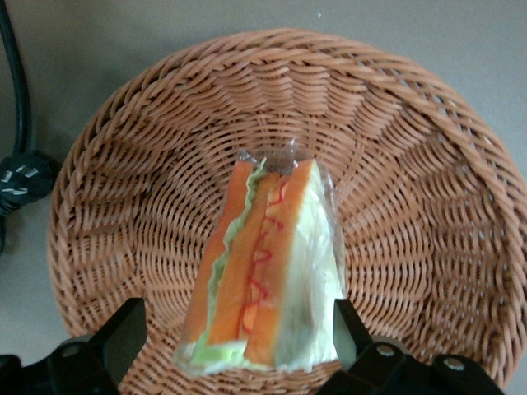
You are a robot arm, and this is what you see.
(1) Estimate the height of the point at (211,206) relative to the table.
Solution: 1.7 cm.
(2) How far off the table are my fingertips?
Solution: 8.3 cm.
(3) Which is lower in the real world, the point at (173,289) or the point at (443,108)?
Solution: The point at (173,289).
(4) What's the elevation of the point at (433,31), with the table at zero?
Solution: 0.0 cm.
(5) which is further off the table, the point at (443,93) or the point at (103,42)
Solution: The point at (443,93).
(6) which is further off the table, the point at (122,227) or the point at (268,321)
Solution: The point at (268,321).
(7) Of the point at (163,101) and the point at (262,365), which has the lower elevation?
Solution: The point at (163,101).
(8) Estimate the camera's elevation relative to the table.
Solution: 22.6 cm.
